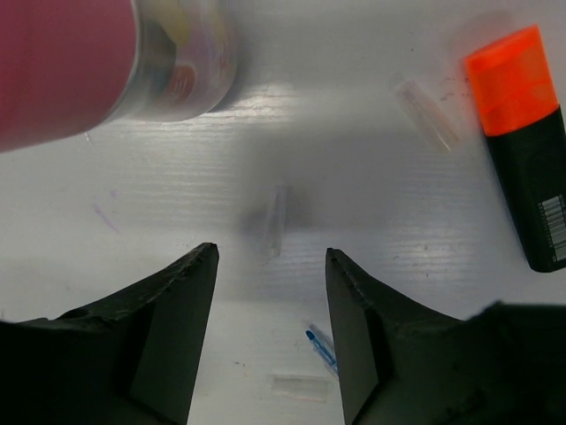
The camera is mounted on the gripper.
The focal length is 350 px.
1. The spot at pixel (207,130) — depth in mm? Answer in JSON.
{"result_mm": 157}
2. what is distance of the spot at pixel (302,300) to the camera
In mm, please. Answer in JSON.
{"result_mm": 185}
3. Estimate how far the spot at pixel (459,198) lies from the spot at pixel (302,300) in the physical scene. In mm, please. Answer in JSON.
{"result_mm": 92}
